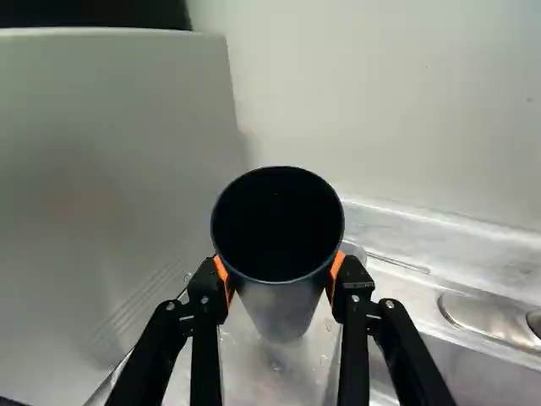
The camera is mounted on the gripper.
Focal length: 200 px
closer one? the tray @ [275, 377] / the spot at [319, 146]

tray @ [275, 377]

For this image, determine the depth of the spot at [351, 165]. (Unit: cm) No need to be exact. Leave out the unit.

35

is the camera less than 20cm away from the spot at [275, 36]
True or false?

False

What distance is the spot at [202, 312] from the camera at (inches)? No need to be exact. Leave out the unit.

4

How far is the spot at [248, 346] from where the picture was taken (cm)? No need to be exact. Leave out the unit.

26

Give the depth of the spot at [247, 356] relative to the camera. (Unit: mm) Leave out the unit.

252

